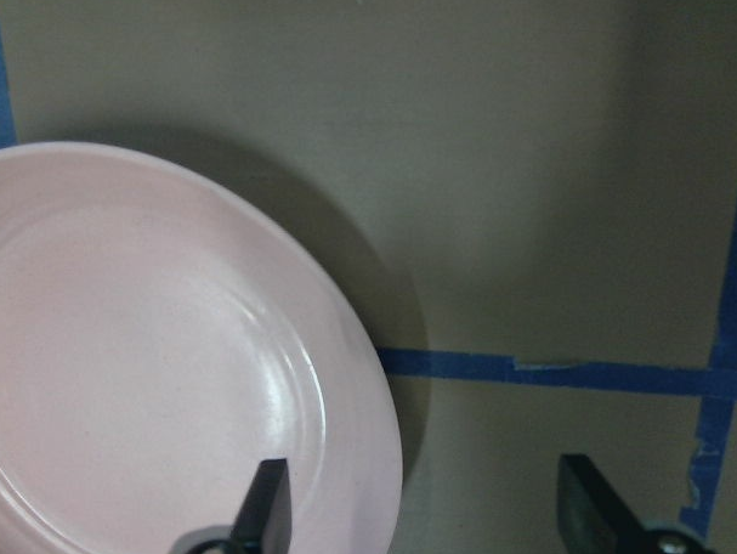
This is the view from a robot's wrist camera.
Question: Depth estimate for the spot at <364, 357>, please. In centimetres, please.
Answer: 17.7 cm

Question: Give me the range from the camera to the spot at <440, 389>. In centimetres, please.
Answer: 19.2 cm

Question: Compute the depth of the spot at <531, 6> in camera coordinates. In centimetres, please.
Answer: 15.7 cm

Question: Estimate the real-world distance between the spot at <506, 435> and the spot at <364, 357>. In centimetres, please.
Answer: 5.9 cm

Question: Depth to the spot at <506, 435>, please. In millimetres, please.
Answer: 193 mm

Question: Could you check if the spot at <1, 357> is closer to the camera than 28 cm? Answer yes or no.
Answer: Yes

